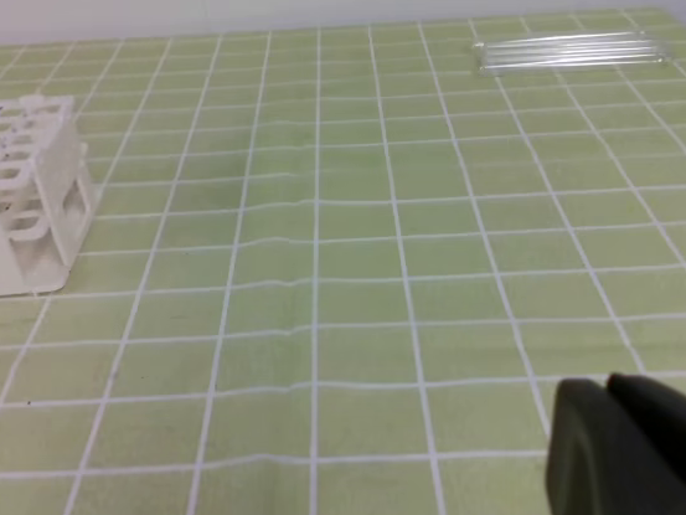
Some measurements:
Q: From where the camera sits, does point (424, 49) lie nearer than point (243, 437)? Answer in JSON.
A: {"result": false}
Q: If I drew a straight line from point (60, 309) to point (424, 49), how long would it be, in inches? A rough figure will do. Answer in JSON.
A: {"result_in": 16}
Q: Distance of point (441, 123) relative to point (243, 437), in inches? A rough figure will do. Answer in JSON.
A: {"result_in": 12}
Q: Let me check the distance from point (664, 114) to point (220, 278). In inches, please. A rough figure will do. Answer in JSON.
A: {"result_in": 13}
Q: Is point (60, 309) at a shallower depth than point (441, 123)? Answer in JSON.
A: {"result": true}
